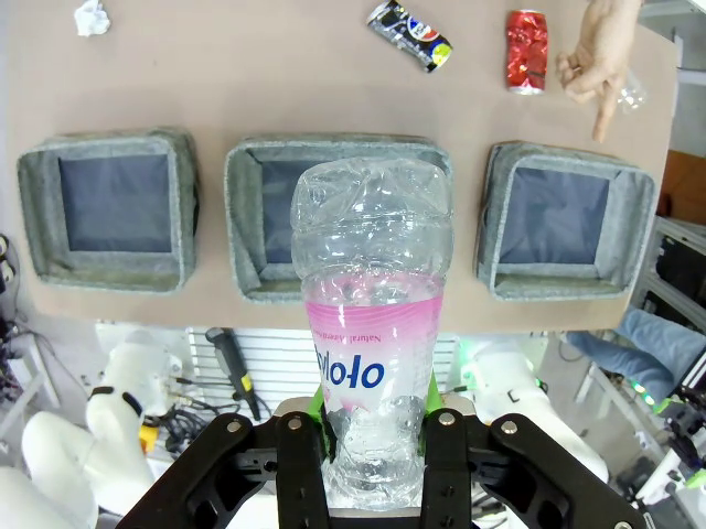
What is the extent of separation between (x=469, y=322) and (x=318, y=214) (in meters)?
0.62

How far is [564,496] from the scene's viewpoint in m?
0.07

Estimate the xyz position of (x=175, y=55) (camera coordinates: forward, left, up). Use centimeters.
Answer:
(46.9, 25.1, 30.3)

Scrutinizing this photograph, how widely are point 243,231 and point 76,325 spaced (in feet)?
5.43

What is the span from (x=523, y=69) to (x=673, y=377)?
1.12m

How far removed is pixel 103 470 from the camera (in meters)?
0.48

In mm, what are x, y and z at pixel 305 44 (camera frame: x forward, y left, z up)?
(480, 66, 305)

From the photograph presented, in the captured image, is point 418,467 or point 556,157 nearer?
point 418,467

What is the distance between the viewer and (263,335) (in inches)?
32.53

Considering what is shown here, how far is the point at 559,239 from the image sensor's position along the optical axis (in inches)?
24.22

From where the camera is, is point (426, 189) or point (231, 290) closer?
point (426, 189)

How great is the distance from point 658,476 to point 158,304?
1.93 meters

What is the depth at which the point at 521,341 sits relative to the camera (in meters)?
0.86

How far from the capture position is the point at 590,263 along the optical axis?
0.64m

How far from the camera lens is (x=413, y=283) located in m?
0.10

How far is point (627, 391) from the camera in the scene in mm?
1696

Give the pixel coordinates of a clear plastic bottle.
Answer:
(372, 298)

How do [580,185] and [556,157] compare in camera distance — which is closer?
[556,157]
